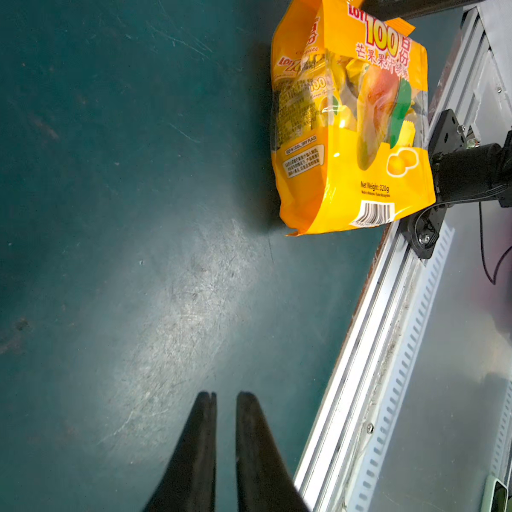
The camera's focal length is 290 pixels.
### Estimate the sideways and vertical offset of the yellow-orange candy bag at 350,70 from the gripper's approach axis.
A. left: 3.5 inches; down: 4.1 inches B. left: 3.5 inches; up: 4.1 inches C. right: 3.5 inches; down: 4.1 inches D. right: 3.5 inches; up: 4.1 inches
D

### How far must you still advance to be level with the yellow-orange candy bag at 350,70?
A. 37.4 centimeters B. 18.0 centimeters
B

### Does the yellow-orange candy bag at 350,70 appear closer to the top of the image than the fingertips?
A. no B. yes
B

